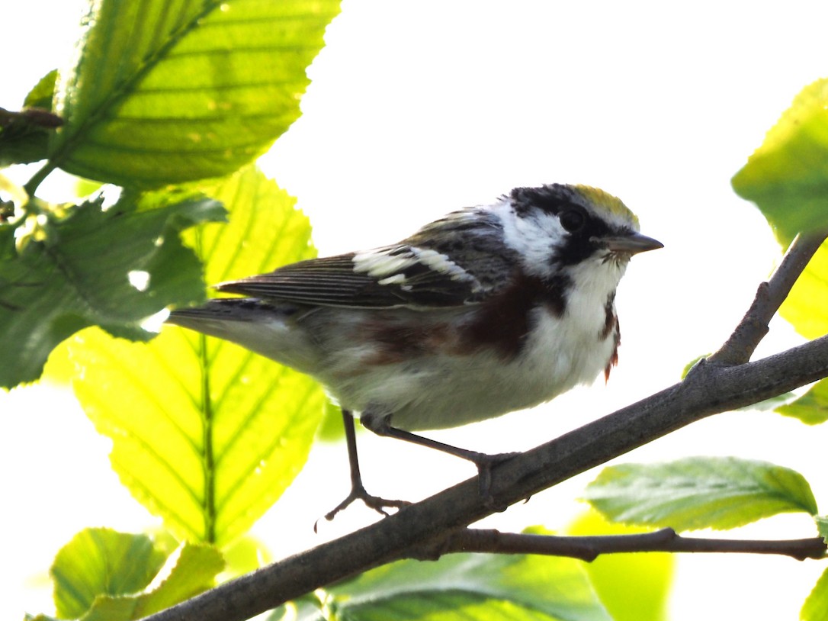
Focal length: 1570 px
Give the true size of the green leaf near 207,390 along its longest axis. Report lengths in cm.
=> About 7 cm
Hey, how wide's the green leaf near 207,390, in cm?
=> About 5 cm
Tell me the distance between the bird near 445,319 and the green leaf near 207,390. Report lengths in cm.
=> About 9 cm
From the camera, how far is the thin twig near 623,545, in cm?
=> About 29 cm
